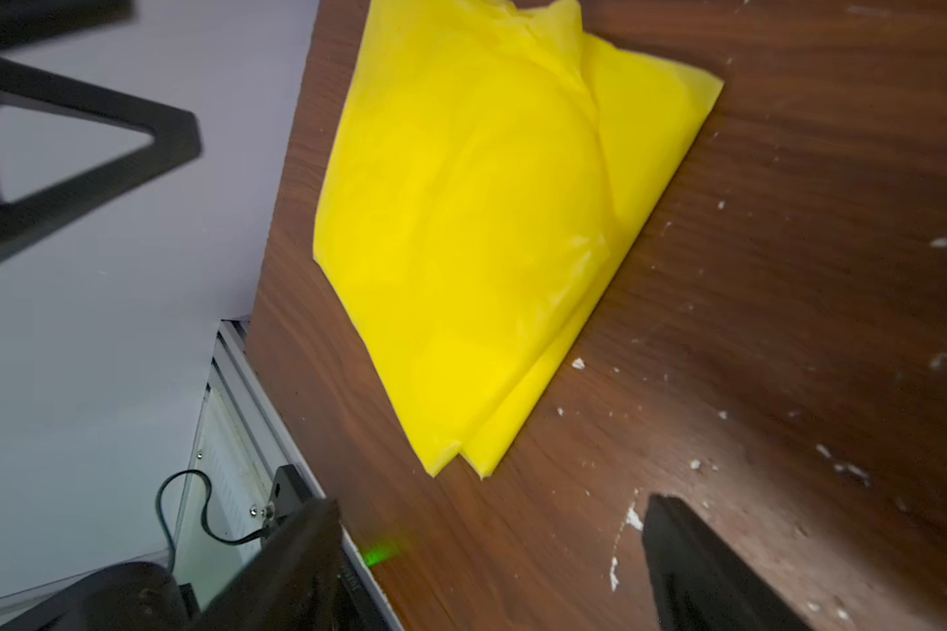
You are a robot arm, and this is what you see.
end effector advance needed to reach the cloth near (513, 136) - 5.2 in
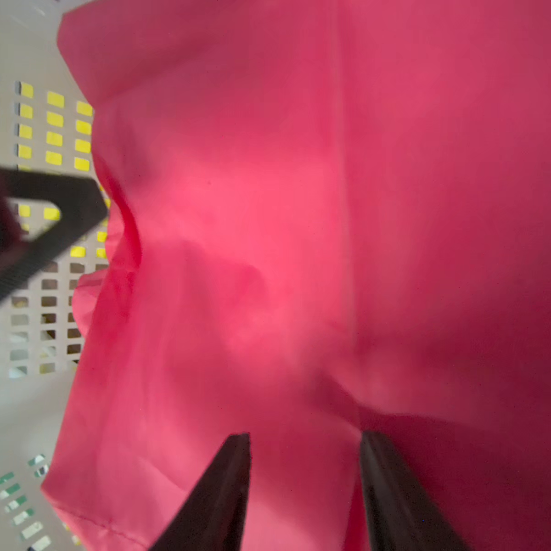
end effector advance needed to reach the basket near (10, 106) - 5.0 in
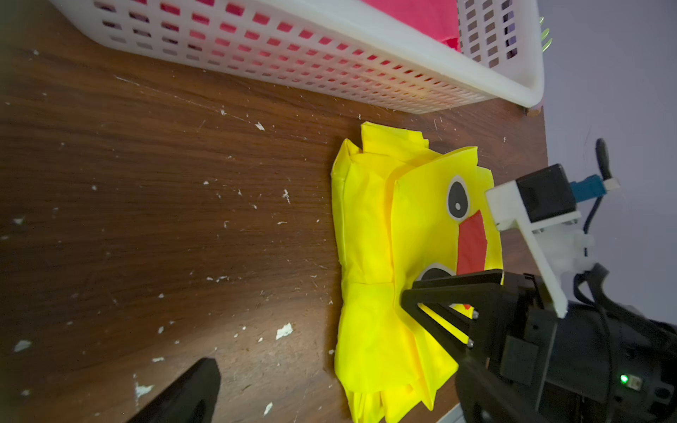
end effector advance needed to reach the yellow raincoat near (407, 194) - 5.9 in
